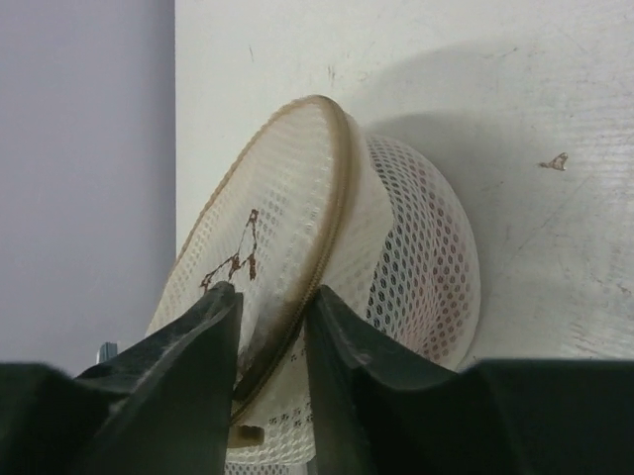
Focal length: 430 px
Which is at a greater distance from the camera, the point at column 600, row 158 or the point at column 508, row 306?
The point at column 508, row 306

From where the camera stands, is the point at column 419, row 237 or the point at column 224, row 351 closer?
The point at column 224, row 351

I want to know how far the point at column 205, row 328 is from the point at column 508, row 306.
15.1 centimeters

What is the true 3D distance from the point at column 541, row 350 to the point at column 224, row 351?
14.6 centimeters

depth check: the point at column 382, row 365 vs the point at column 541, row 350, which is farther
The point at column 541, row 350

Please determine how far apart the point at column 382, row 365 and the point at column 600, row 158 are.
13.9 centimeters

